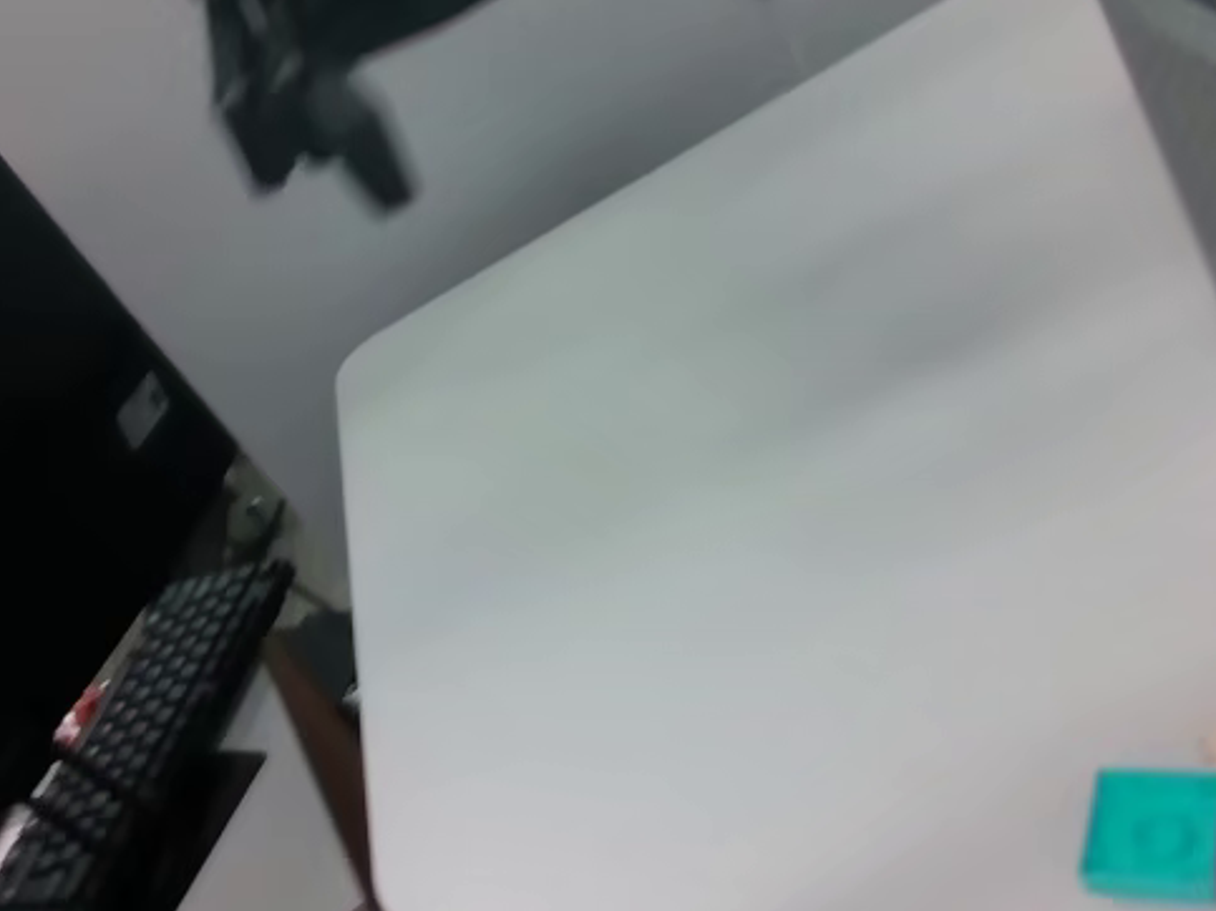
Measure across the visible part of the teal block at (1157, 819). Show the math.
True span ≈ 3.1 cm
Edge pixels: (1151, 897), (1161, 771)
Span in pixels = √((1161 − 1151)² + (897 − 771)²) = 126 px
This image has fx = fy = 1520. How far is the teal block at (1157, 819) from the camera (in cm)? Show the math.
Depth = focal length × true span ÷ span in pixels = 1520 × 3.1 ÷ 126 = 37.4 cm
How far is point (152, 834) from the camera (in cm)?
92.6
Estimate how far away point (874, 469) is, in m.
0.533
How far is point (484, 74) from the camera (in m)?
0.852
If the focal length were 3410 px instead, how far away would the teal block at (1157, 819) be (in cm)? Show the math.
Depth = focal length × true span ÷ span in pixels = 3410 × 3.1 ÷ 126 = 83.9 cm
